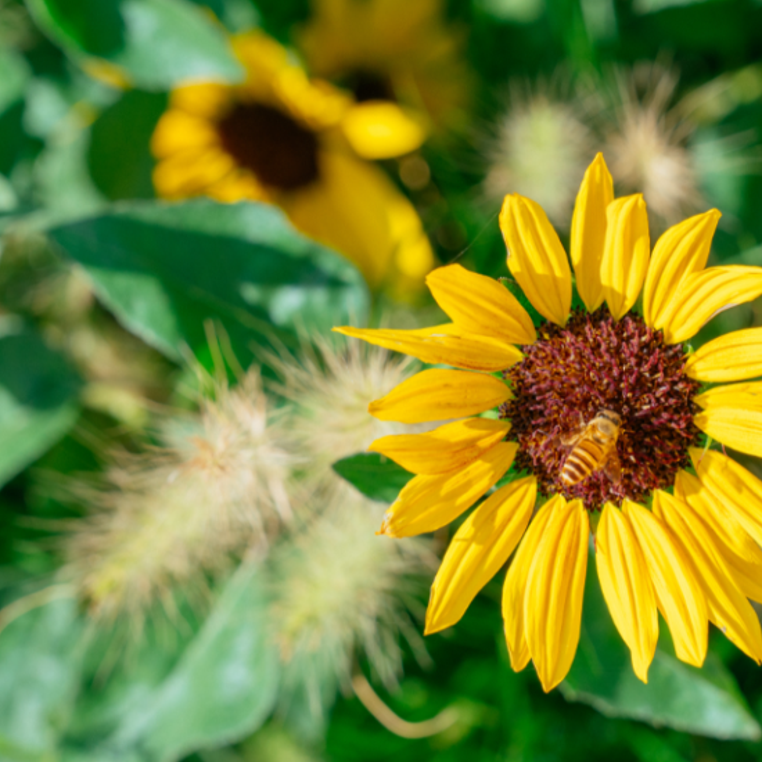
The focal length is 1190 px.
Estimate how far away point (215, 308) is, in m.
0.20
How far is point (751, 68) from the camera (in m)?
0.26
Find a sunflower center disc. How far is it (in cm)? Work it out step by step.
Position in the image: (595, 388)
Endpoints: (514, 366), (696, 445)
Size in pixels = √((696 - 514)² + (445 - 366)²) = 198 px
Real size ≈ 3.0 cm
Depth = focal length · real size / size in pixels = 1190 · 3.0 / 198 = 18.0 cm
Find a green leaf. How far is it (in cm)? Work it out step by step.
Position in the image: (211, 269)
Endpoints: (51, 237), (366, 290)
Size in pixels = √((366 - 51)² + (290 - 237)²) = 319 px
Real size ≈ 5.3 cm
Depth = focal length · real size / size in pixels = 1190 · 5.3 / 319 = 19.8 cm
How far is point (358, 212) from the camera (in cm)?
24.9
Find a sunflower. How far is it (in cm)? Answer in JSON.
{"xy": [617, 434], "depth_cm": 17.4}
